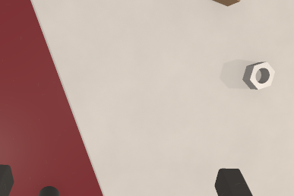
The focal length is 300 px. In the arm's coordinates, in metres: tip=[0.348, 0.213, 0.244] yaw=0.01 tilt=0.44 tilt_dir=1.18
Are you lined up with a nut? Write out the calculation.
Nut: at (264, 77)
Going straight down, the gripper lands at: (74, 106)
Offset right in the image ~ 0.254 m
Offset up in the image ~ 0.039 m
Image right, in the arm's axes = (cos(yaw), sin(yaw)) = (cos(0.01), sin(0.01)) = (1.000, 0.010)
Image up, in the arm's axes = (-sin(yaw), cos(yaw)) = (-0.010, 1.000)
Move = offset right * image right + offset up * image up = 0.254 * (1.000, 0.010) + 0.039 * (-0.010, 1.000) = (0.254, 0.042) m
Target = tip + move = (0.348, 0.213) + (0.254, 0.042) = (0.602, 0.255) m
Length of the move = sqrt(0.254**2 + 0.042**2) = 0.257 m
Lined up (within 0.02 m)? 0.257 >= 0.02, so no
